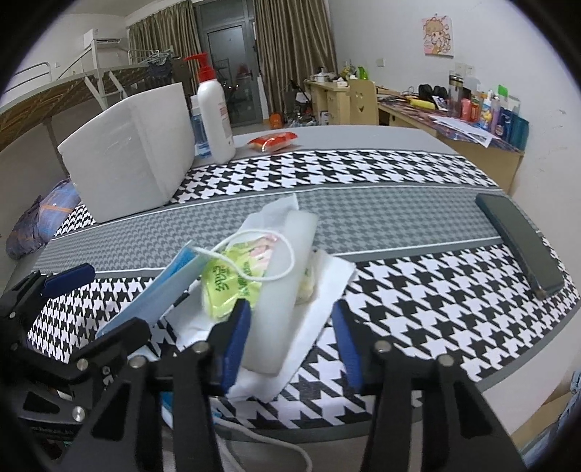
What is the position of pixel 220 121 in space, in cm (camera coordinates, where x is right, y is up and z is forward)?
(-11.0, 19.6, 29.4)

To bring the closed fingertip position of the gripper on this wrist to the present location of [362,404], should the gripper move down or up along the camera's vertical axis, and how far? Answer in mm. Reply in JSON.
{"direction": "down", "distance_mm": 51}

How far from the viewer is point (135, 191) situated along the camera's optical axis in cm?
24.3

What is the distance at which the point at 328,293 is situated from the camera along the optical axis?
0.145 metres

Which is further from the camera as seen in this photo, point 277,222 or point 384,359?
point 277,222

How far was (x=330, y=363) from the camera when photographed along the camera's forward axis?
11.7 cm

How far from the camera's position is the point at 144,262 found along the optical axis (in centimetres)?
19.3

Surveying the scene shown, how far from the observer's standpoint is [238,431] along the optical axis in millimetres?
90

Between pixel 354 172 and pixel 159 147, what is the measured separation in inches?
10.50

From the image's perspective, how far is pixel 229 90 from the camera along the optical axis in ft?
9.780

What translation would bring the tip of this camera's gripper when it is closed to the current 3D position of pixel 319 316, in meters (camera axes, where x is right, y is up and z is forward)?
(0.017, -0.007, 0.006)

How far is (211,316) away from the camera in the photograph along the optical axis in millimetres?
126

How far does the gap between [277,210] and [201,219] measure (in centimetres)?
10.4

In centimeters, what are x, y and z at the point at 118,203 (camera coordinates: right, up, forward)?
(-25.4, 6.4, 25.2)

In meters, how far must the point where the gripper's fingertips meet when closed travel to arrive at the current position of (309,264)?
0.032

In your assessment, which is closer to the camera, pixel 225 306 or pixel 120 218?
pixel 225 306

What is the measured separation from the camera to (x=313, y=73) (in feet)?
8.939

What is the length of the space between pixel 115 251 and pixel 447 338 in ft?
1.125

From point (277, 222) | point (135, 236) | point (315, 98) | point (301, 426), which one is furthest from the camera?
point (315, 98)

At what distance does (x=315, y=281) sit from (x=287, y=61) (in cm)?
377.7

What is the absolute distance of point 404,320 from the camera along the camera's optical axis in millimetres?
129

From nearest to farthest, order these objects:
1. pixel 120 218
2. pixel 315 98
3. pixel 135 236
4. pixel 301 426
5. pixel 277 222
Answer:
pixel 301 426 < pixel 277 222 < pixel 135 236 < pixel 120 218 < pixel 315 98

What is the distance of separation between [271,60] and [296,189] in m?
3.633

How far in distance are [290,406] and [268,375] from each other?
2.3cm

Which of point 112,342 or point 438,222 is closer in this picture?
point 112,342

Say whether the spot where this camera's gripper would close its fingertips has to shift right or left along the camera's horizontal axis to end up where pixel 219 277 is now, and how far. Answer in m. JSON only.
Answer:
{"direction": "left", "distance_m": 0.047}

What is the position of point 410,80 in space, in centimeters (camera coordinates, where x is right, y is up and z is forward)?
(90.0, 125.5, 113.0)
